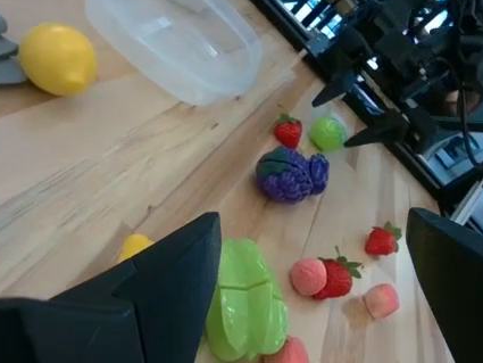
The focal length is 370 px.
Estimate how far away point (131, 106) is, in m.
0.292
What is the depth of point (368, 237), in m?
0.441
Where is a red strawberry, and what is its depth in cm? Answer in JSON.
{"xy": [341, 270], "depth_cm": 31.4}
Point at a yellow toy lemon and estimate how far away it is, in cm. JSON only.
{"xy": [59, 63], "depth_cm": 22.3}
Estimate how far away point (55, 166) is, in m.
0.217
